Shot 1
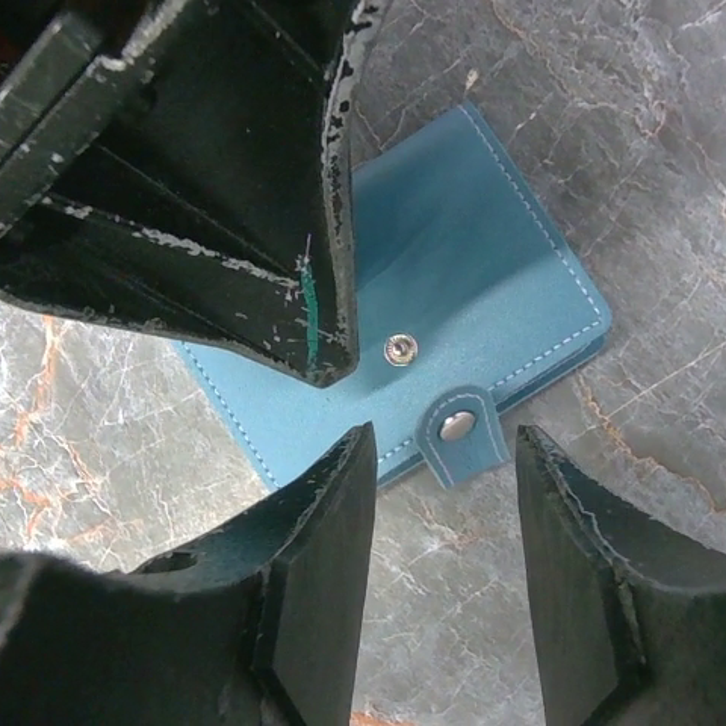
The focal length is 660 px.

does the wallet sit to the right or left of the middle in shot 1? right
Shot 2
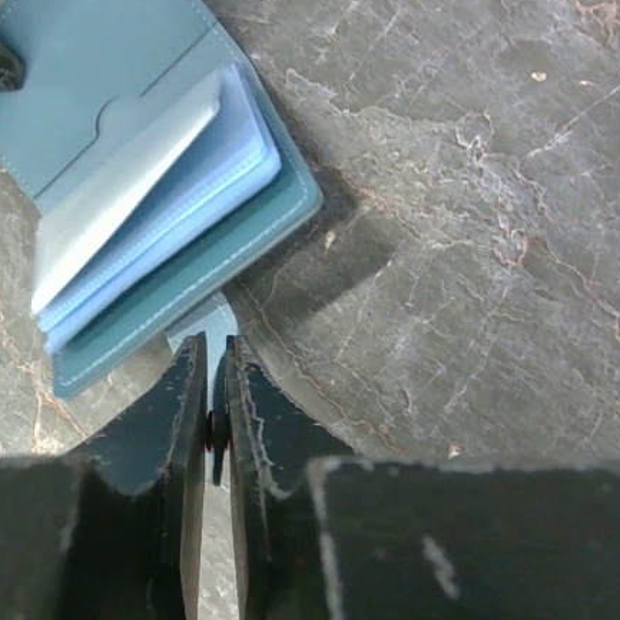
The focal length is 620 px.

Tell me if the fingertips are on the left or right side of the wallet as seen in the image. right
